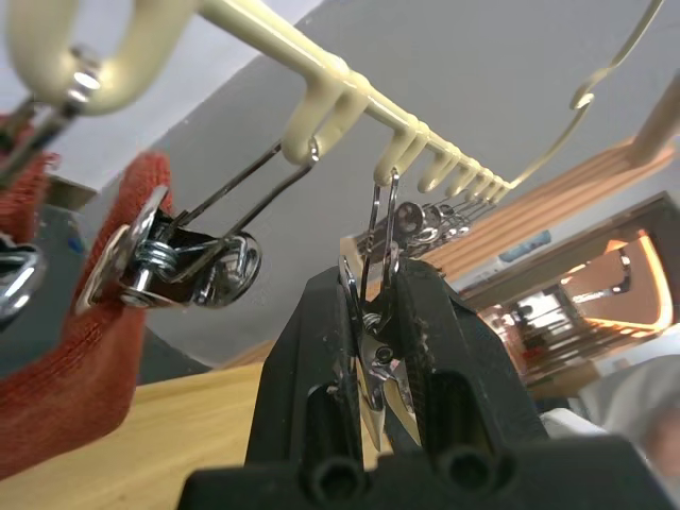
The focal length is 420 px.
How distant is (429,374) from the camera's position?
2.52 inches

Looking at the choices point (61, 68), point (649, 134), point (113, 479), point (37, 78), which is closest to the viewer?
point (61, 68)

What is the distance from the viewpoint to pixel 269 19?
7.6cm

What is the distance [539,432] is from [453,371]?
15 mm

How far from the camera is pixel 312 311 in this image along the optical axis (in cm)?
8.0

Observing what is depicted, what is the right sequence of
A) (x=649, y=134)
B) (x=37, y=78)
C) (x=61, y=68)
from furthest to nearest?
(x=649, y=134) > (x=37, y=78) > (x=61, y=68)

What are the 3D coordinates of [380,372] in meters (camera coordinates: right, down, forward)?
(0.009, 0.028, 0.096)

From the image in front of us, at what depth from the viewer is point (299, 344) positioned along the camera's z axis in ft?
0.241

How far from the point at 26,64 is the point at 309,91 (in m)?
0.069

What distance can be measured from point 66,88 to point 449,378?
0.114 meters

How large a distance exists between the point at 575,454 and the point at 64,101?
0.104 meters

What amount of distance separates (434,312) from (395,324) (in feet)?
0.057

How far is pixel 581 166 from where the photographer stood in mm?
413

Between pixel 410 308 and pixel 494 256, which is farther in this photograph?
pixel 494 256

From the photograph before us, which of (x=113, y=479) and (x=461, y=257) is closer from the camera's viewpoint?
(x=113, y=479)

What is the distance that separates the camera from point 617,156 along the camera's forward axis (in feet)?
1.305

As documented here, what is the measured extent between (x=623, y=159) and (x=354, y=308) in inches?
16.28

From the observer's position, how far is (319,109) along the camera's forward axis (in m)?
0.092

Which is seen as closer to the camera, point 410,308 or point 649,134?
point 410,308

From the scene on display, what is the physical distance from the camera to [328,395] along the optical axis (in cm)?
6.4

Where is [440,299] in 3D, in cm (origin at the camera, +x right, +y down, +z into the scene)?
(1.8, 0.9, 7.9)

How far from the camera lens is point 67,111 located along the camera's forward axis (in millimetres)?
83

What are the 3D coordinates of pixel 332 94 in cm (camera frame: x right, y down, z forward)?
(-0.3, -3.4, 9.0)
